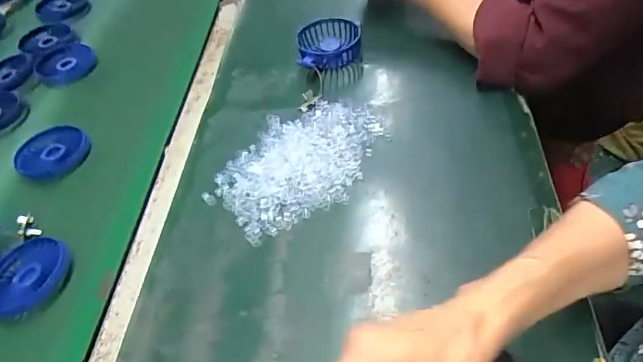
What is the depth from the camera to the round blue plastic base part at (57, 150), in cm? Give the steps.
Edges: (16, 172), (88, 136)
Real size across the view ≈ 10.1 cm
Size in pixels = √((88 − 16)² + (172 − 136)²) = 80 px
Focal length ≈ 450 px
Distance = focal length × real size ÷ size in pixels = 450 × 10.1 ÷ 80 = 56.8 cm
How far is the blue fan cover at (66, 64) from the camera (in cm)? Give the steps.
Edges: (38, 78), (95, 52)
Real size across the view ≈ 9.4 cm
Size in pixels = √((95 − 38)² + (78 − 52)²) = 63 px
Distance = focal length × real size ÷ size in pixels = 450 × 9.4 ÷ 63 = 67.1 cm
